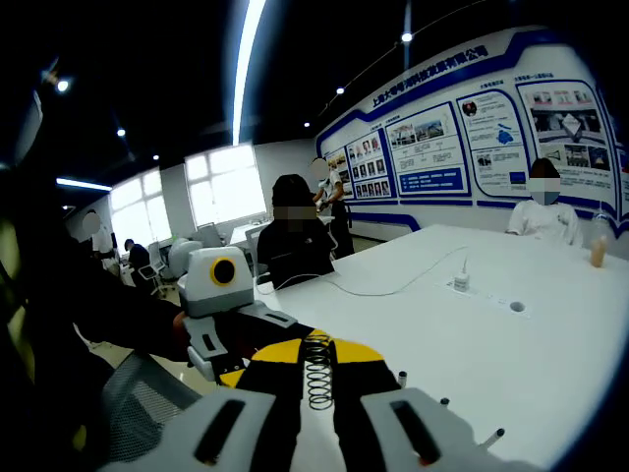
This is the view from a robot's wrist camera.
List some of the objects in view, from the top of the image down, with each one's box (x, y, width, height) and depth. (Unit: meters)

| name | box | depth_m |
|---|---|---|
| mesh office chair | [138, 242, 31, 54] | 2.690 |
| white power adapter | [454, 255, 16, 37] | 0.413 |

